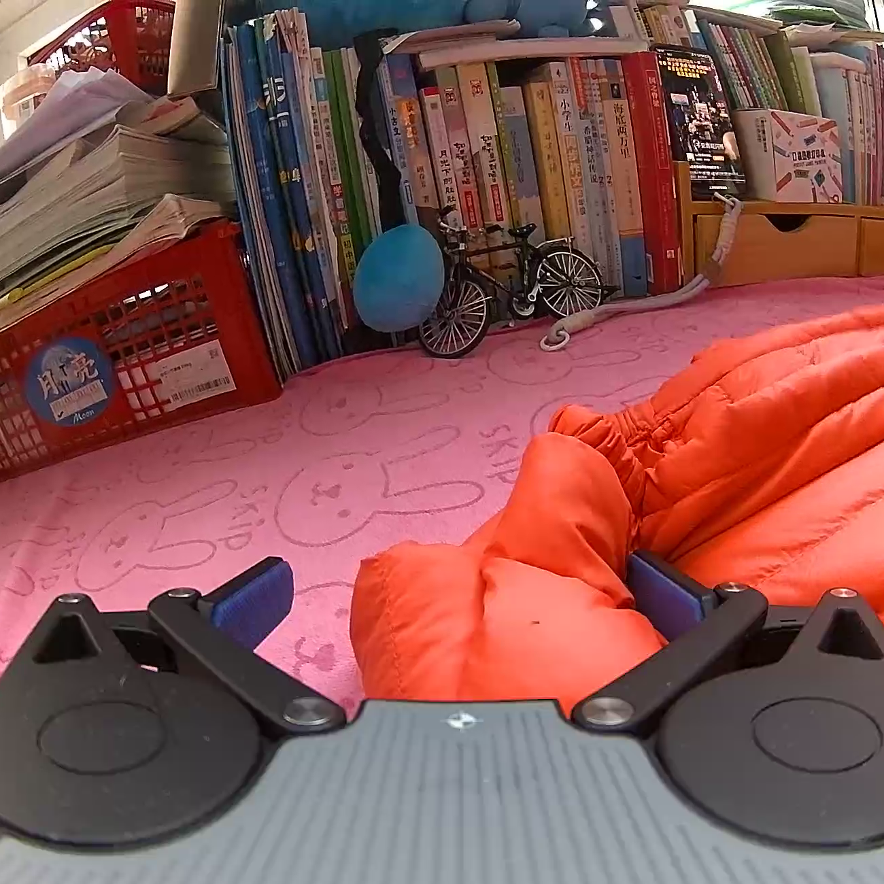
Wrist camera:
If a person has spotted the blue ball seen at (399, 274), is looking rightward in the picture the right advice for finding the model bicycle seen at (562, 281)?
Yes
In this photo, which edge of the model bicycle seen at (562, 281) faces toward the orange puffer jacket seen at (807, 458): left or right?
Right
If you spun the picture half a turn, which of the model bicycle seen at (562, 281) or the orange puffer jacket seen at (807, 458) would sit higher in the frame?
The orange puffer jacket
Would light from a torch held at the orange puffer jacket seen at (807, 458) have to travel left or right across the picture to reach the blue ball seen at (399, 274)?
Left
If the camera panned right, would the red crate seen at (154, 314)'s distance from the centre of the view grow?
Yes
